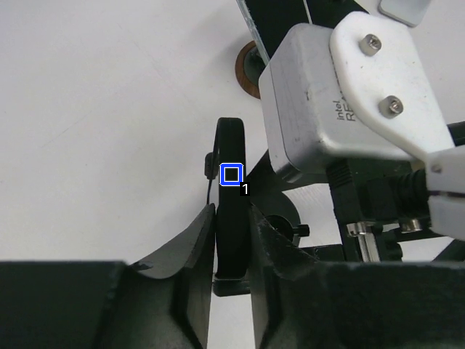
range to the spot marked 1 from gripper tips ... 0.021 meters
